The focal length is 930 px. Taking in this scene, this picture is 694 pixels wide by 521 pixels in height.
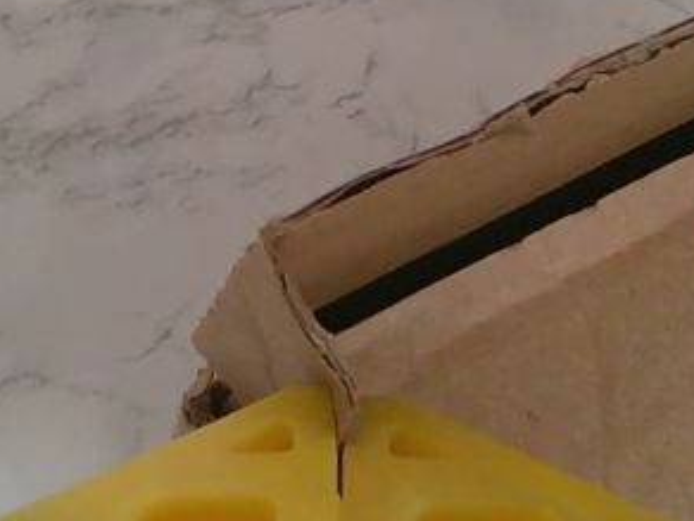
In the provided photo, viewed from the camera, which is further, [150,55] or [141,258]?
[150,55]

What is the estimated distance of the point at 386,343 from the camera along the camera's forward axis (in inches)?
4.17

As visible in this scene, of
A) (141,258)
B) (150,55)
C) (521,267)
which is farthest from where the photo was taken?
(150,55)

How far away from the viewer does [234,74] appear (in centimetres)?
32.1

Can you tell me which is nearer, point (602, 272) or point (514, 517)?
point (514, 517)

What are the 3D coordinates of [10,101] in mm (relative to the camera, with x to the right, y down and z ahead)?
(-110, -52, 300)

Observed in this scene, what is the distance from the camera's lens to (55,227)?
0.946 feet

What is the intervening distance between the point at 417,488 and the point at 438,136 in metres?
0.264

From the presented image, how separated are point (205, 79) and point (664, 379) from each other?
0.749 feet

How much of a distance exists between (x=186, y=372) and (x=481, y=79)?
0.500 feet

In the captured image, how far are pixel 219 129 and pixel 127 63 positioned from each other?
4.0 centimetres

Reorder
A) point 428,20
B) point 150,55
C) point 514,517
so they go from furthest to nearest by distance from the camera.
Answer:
1. point 428,20
2. point 150,55
3. point 514,517

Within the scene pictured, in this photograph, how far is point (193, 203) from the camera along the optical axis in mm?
301

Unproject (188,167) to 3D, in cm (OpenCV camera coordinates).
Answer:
(-5.2, -3.1, 30.5)

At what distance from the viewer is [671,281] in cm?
12.4

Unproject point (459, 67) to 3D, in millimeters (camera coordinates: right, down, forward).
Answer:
(42, -72, 342)

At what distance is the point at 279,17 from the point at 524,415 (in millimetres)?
248

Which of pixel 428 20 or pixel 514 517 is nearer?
pixel 514 517

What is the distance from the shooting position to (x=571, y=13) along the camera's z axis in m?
0.363

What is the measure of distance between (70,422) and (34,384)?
15 mm

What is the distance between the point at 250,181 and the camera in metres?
0.308

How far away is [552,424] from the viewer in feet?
0.380

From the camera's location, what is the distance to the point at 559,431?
0.116 meters
